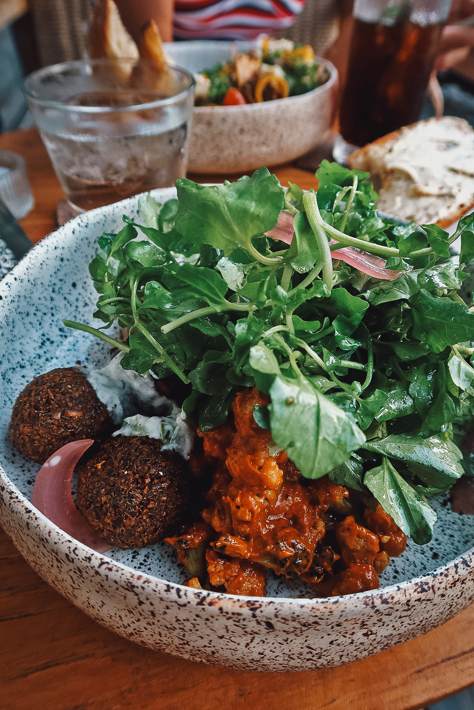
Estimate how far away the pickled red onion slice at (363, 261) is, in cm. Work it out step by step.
Edge pixels: (334, 250), (398, 277)
True span ~ 2.7 cm
Apparent span = sqrt((398 - 334)**2 + (277 - 250)**2) = 69 px
Focal length ~ 690 px
Depth = focal length * true span / apparent span = 690 * 2.7 / 69 = 27.0 cm
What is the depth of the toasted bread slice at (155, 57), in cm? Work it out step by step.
Edge pixels: (153, 20), (138, 89)
True span ~ 5.0 cm
Apparent span = sqrt((153 - 138)**2 + (89 - 20)**2) = 71 px
Depth = focal length * true span / apparent span = 690 * 5.0 / 71 = 48.6 cm
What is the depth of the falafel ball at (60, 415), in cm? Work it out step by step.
Edge pixels: (10, 439), (99, 399)
True span ~ 4.0 cm
Apparent span = sqrt((99 - 10)**2 + (439 - 399)**2) = 98 px
Depth = focal length * true span / apparent span = 690 * 4.0 / 98 = 28.2 cm
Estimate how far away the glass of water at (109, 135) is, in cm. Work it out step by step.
Edge pixels: (23, 87), (194, 87)
True span ~ 10.8 cm
Apparent span = 194 - 23 = 171 px
Depth = focal length * true span / apparent span = 690 * 10.8 / 171 = 43.6 cm
